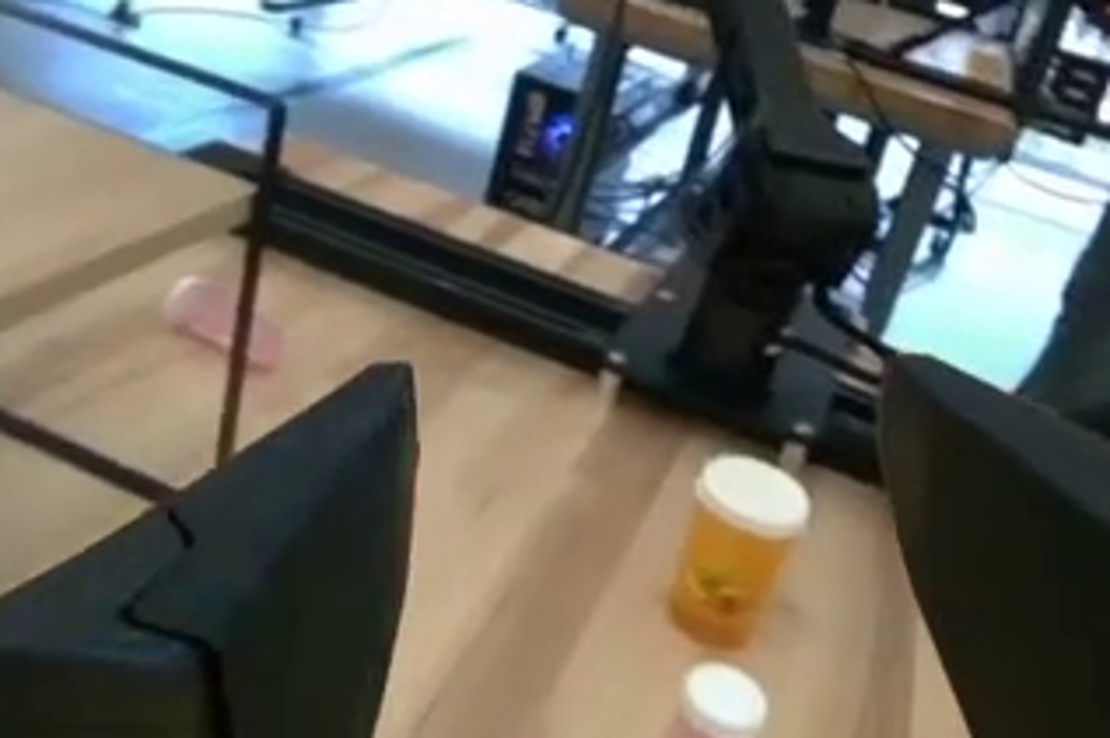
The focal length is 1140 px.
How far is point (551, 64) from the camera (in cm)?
283.0
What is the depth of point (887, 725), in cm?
44.6
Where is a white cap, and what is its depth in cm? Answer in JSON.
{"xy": [747, 487], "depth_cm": 45.8}
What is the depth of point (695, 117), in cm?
301.2
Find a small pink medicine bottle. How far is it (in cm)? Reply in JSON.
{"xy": [723, 697], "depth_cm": 34.9}
